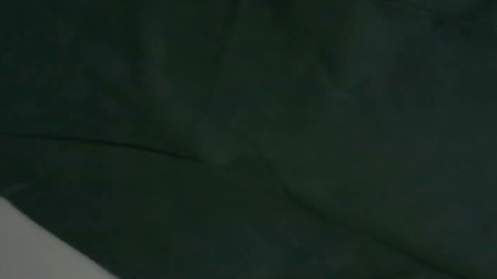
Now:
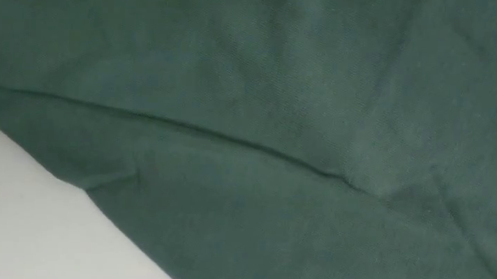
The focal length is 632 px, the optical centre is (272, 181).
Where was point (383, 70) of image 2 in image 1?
[211, 84]
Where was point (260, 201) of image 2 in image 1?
[138, 184]
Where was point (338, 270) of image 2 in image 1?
[196, 221]
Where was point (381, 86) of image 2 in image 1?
[211, 94]
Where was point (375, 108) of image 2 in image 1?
[209, 109]
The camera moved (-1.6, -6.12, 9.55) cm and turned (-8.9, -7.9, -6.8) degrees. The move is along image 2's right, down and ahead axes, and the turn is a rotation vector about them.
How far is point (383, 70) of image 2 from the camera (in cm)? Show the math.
Same point in image 1: (211, 84)
Lens distortion: small
Without the rotation = (211, 84) rotated by (8.9, 7.9, 6.8) degrees = (316, -21)
Parallax in y = -21 − 70 = -91 px
Pixels from centre = -21 − 181 = -202 px
Depth = (focal length × move down − pixels from centre × move ahead) ÷ parallax = (632 × (-6.12) − (-202) × 9.55) ÷ (-91) = (-3867.84 − (-1929.1)) ÷ (-91) = -1938.74 ÷ (-91) = 21.3 cm
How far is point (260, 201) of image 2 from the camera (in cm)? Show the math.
Same point in image 1: (138, 184)
Lens distortion: small
Without the rotation = (138, 184) rotated by (8.9, 7.9, 6.8) degrees = (232, 75)
Parallax in y = 75 − 201 = -126 px
Pixels from centre = 75 − 181 = -106 px
Depth = (focal length × move down − pixels from centre × move ahead) ÷ parallax = (632 × (-6.12) − (-106) × 9.55) ÷ (-126) = (-3867.84 − (-1012.3)) ÷ (-126) = -2855.54 ÷ (-126) = 22.7 cm
